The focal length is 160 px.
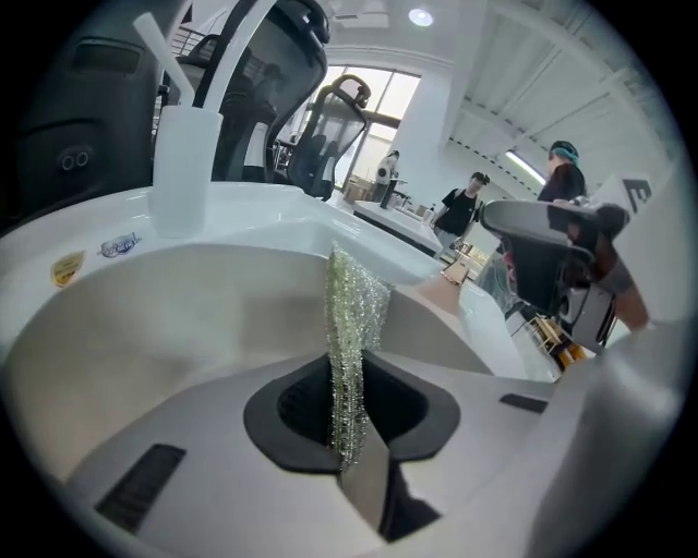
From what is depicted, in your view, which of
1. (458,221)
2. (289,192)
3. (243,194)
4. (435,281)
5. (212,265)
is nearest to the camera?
(212,265)

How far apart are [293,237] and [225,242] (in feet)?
0.373

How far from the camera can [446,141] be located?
9.833 ft

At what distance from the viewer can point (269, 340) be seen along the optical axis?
0.150 m

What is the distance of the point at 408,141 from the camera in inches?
133.45

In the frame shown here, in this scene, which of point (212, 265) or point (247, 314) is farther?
point (247, 314)

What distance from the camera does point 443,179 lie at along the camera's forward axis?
354.8cm

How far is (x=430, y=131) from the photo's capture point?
3.103 meters

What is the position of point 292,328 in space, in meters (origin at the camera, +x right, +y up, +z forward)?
(-0.054, -0.055, 0.158)

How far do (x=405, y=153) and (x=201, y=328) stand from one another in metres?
4.968

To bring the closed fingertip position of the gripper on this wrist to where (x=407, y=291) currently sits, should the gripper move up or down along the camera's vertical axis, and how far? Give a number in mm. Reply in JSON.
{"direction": "up", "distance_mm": 37}

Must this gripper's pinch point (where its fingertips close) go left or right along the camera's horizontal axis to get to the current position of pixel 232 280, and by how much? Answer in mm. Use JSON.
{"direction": "left", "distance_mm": 115}

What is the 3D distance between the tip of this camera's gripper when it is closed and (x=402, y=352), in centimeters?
5.1

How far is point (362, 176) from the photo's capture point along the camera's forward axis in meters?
4.320

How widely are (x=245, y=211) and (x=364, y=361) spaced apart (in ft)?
0.749

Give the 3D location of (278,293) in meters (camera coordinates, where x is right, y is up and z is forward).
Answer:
(-0.068, -0.019, 0.157)

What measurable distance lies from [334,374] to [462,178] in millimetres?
5189

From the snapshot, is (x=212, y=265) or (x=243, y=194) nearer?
(x=212, y=265)

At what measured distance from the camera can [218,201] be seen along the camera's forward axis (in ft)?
0.559

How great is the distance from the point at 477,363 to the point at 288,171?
1.053m

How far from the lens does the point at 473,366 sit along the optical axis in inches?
4.23

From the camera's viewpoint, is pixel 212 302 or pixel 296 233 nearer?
pixel 212 302

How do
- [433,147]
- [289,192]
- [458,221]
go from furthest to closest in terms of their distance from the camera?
1. [433,147]
2. [458,221]
3. [289,192]

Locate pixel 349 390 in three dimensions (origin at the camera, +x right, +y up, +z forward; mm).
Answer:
(2, -66, 82)

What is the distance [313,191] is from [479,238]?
4275 millimetres

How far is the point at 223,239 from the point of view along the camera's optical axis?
0.483ft

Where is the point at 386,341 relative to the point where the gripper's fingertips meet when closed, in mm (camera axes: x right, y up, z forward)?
(29, -9, 33)
